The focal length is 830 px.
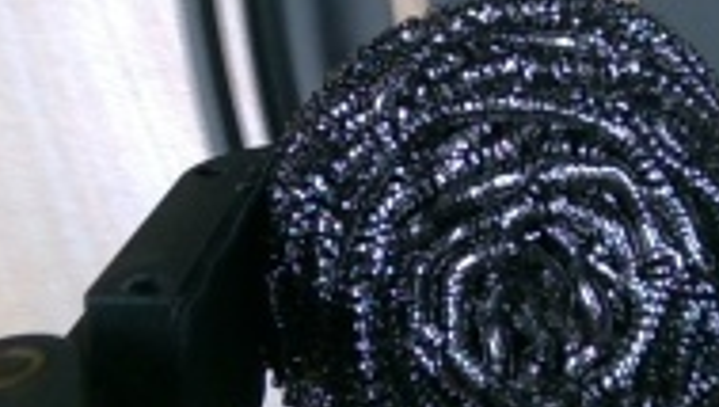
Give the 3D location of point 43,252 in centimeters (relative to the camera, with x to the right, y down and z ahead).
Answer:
(-6.7, 1.0, 18.2)

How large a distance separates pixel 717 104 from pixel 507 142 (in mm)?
19

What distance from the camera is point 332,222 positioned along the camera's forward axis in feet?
0.235

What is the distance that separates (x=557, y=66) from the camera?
0.220 feet

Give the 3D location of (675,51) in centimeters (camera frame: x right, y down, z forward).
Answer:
(2.7, -1.3, 6.8)

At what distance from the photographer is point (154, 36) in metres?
0.175

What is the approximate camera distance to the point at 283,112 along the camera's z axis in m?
0.165

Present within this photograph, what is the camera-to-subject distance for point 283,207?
7.5cm

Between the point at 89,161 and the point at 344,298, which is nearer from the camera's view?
the point at 344,298

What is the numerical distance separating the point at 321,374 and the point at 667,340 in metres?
0.029

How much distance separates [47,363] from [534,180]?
0.041 metres

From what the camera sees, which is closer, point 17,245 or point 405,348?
point 405,348

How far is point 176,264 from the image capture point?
0.070 m

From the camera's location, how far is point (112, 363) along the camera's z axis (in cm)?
6.6

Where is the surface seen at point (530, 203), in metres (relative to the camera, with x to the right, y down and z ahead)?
(0.014, 0.000, 0.065)

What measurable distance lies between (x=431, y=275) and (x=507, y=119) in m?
0.014

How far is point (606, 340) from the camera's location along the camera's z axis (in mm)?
65

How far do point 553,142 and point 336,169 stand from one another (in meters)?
0.019

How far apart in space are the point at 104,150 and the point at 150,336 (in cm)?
12.2

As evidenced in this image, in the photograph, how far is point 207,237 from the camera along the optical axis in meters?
0.074
